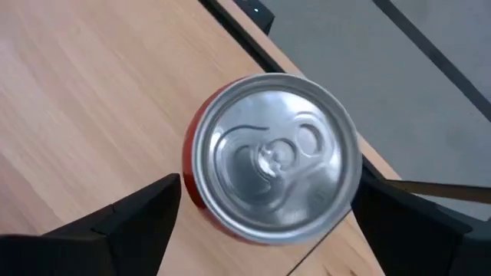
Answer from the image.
Operator: in gripper frame, up/down to the can?
Robot: 2.2 cm up.
Operator: camera to the can distance pls
Robot: 8.3 cm.
